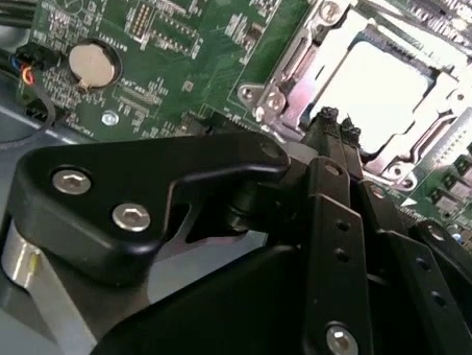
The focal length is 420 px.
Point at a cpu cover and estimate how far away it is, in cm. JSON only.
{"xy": [309, 37], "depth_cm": 17.3}
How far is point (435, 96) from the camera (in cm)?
18.5
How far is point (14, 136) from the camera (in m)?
0.19
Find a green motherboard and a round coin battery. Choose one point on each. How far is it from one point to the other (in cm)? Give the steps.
Green motherboard: pixel (175, 5), depth: about 17.4 cm
Round coin battery: pixel (94, 63), depth: about 18.2 cm
Difference in the image plane: about 4.4 cm
Depth difference = 18.2 - 17.4 = 0.8 cm
Straight-line distance = sqrt(difference in the image plane^2 + depth difference^2) = sqrt(4.4^2 + 0.8^2) = 4.5 cm
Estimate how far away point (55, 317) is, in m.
0.07
